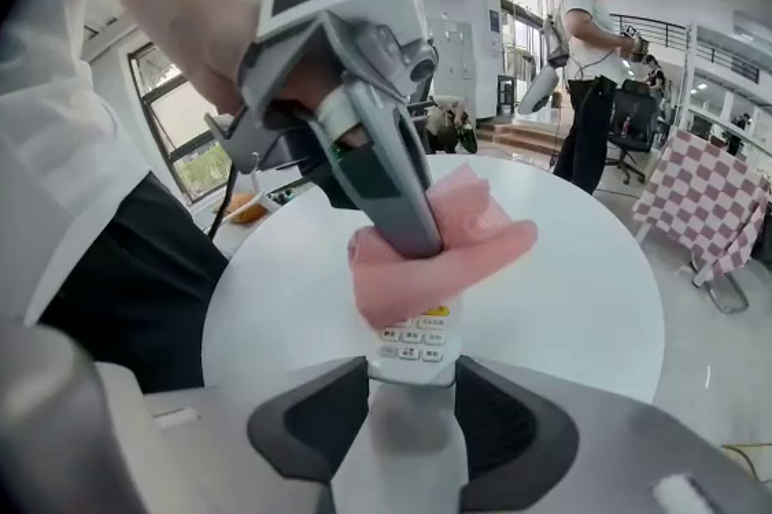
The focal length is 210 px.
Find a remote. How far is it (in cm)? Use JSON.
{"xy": [414, 352], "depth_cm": 9.8}
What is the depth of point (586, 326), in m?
0.12
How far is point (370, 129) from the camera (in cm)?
7.7
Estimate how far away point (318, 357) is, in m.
0.13
